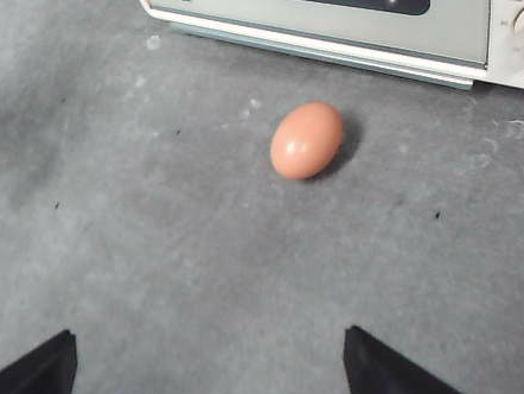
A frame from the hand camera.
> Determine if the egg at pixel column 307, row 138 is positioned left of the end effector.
No
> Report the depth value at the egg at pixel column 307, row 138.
35.4 cm
